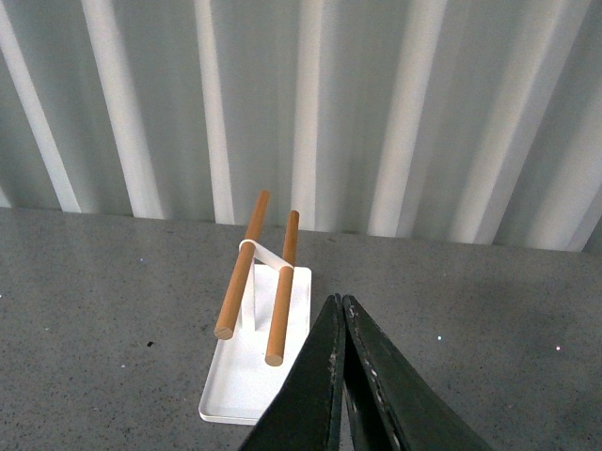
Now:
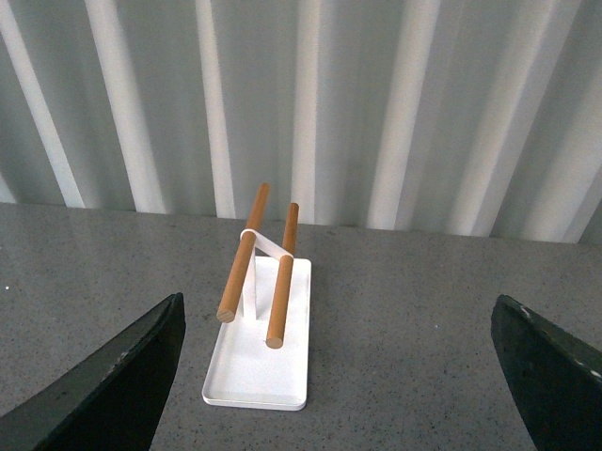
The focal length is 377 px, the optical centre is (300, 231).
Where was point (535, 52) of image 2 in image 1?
[542, 58]
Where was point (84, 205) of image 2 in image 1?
[80, 209]
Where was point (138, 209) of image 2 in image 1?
[135, 214]
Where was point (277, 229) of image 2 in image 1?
[277, 236]
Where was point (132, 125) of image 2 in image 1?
[129, 129]
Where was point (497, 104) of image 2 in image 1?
[501, 111]
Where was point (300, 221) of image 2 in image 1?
[300, 228]
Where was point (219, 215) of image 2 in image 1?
[218, 221]
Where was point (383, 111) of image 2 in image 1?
[385, 116]
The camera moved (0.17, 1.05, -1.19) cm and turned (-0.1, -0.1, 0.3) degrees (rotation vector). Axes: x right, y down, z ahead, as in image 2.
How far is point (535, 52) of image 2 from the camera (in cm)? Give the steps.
Match in image 1: (542, 58)
Lens distortion: small
With the camera's turn undone = (542, 58) rotated by (0.1, 0.1, -0.3) degrees = (542, 56)
Shift in x = 542 − 535 = 7 px, too small to triangulate
Estimated depth ≈ 50.6 cm
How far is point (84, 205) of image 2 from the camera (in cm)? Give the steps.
Match in image 1: (80, 209)
Lens distortion: small
With the camera's turn undone = (80, 209) rotated by (0.1, 0.1, -0.3) degrees = (81, 210)
Shift in y = 210 − 205 = 5 px, too small to triangulate
Estimated depth ≈ 70.9 cm
